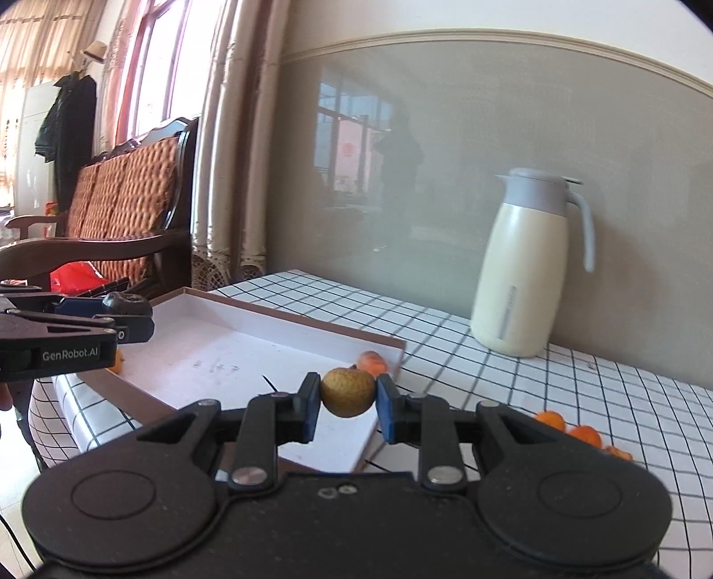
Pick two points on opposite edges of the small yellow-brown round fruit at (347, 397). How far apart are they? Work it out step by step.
Physical size ≈ 2.0 cm
Endpoints: (347, 368), (347, 417)
Size in pixels = 417 - 368 = 49 px
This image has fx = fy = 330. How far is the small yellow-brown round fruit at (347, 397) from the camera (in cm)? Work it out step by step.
Distance = focal length * physical size / size in pixels = 330 * 2.0 / 49 = 13.5 cm
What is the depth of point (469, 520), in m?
0.044
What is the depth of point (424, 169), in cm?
59.0
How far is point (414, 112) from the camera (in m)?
0.568
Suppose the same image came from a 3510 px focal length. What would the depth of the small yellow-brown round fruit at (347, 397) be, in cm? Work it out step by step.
Distance = focal length * physical size / size in pixels = 3510 * 2.0 / 49 = 143.3 cm
